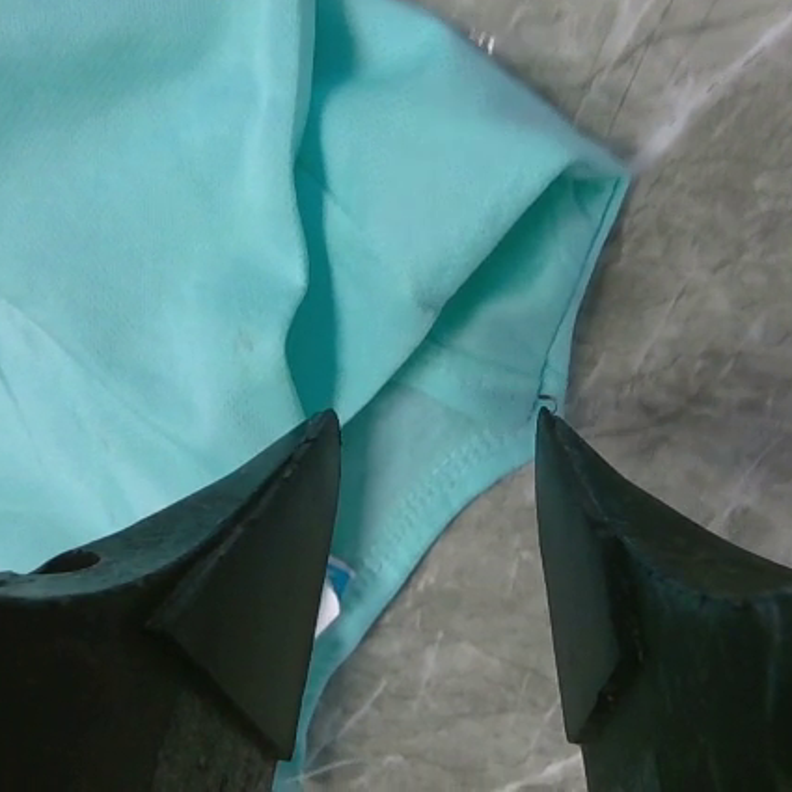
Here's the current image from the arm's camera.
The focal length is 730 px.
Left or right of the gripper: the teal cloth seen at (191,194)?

left

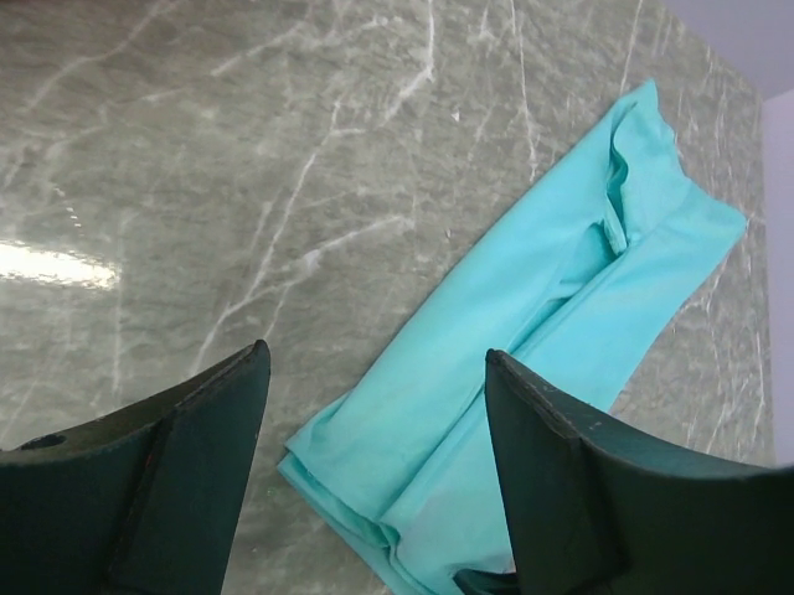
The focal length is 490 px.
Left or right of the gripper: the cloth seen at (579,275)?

right

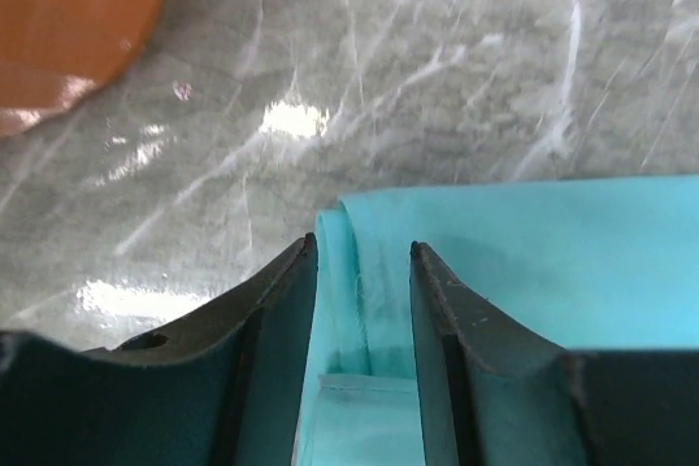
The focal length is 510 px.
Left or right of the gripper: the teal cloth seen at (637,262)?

right

